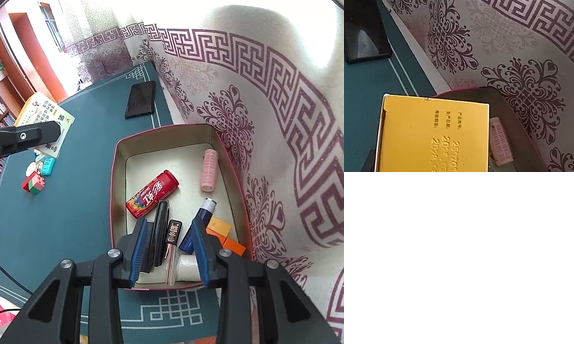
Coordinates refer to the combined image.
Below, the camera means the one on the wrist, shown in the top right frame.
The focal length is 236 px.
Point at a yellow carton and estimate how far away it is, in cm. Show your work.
Location: (432, 153)
Edges: (376, 149), (487, 158)
Size in pixels = √((487 − 376)² + (158 − 149)²) = 111 px
Physical size ≈ 4.5 cm
Depth = focal length × physical size ÷ size in pixels = 236 × 4.5 ÷ 111 = 9.6 cm
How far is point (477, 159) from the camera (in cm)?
9.1
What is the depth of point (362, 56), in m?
0.37
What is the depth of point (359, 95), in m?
0.34
